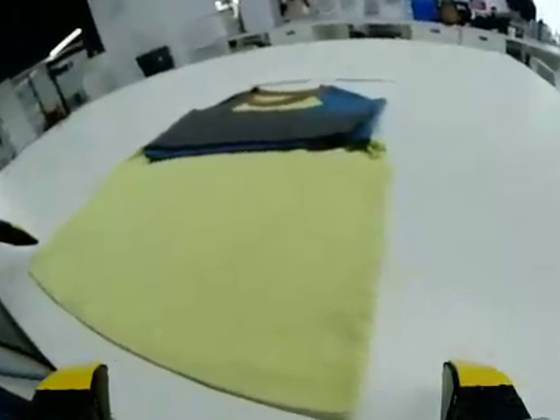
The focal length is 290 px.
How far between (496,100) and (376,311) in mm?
448

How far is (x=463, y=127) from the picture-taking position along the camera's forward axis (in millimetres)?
293

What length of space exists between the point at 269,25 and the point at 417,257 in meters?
2.604

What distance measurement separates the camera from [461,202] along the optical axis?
19.7 cm

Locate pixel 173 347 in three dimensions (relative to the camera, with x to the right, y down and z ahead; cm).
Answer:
(-6.3, 8.0, 14.9)

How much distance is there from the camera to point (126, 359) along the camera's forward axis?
14.8cm

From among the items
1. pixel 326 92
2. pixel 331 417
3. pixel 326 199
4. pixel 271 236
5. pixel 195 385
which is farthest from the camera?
pixel 326 92

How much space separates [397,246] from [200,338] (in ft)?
0.446

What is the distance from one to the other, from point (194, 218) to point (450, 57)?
2.560 ft

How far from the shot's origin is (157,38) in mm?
2401

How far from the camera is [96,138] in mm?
625

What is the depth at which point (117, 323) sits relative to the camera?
0.552 ft

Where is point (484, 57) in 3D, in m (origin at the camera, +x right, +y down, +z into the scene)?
(0.615, -0.483, 0.625)

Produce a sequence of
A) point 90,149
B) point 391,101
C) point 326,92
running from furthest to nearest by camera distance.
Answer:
1. point 90,149
2. point 326,92
3. point 391,101

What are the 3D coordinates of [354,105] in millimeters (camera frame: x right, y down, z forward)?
(102, -145, 371)

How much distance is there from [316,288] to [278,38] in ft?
8.238

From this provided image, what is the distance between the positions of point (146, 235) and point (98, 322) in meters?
0.093

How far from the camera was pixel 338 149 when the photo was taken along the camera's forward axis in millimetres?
290

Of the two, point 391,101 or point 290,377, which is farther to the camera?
point 391,101

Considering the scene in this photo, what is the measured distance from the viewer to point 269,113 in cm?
40.4

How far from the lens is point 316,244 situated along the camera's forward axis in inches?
7.57

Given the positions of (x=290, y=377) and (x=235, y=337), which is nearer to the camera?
(x=290, y=377)

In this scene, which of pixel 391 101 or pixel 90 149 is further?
pixel 90 149
